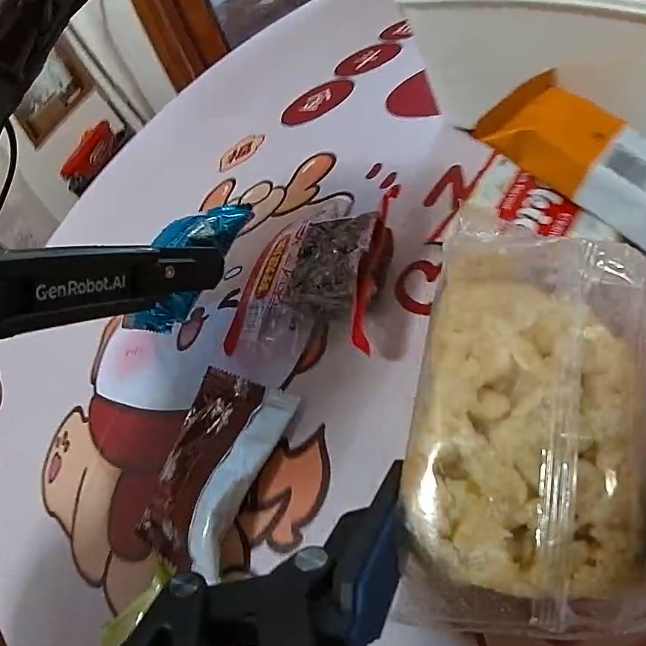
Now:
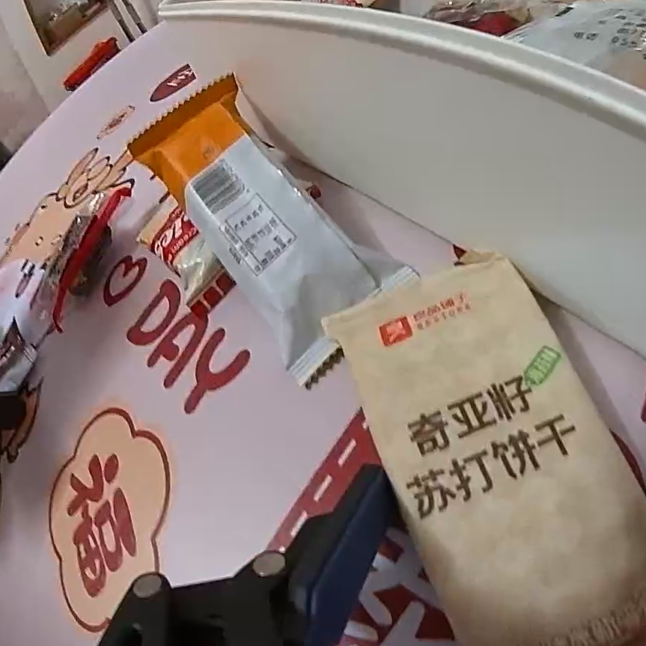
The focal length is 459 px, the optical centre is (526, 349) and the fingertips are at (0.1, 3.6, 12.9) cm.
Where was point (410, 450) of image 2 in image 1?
out of view
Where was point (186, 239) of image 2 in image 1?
[564, 224]
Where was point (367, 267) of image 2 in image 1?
out of view
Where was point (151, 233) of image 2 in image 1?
[485, 226]
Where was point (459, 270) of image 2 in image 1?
out of view
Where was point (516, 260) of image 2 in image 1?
out of view
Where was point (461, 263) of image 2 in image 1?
out of view
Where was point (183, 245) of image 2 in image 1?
[567, 228]
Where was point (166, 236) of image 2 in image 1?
[523, 225]
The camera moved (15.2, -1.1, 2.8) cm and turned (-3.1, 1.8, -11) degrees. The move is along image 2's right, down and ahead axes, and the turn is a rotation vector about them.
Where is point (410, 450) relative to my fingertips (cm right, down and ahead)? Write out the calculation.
Match in image 1: out of view, so can't triangulate
Depth by eye ~ 11.1 cm
Right of the camera ~ -2.9 cm
Down from the camera ~ 2.6 cm
From the fingertips = (right, down, depth) - fingertips = (-2.9, 2.6, 11.1) - (0.1, 3.6, 12.9) = (-3.0, -1.0, -1.8) cm
Between the fingers? maybe
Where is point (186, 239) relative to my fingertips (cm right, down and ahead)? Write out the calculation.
Match in image 1: (564, 224)
Lens distortion: too large to triangulate
Depth by eye ~ 13.8 cm
Right of the camera ~ -13.2 cm
Down from the camera ~ -4.3 cm
From the fingertips = (right, down, depth) - fingertips = (-13.2, -4.3, 13.8) - (0.1, 3.6, 12.9) = (-13.3, -7.9, 0.9) cm
Between the fingers? no
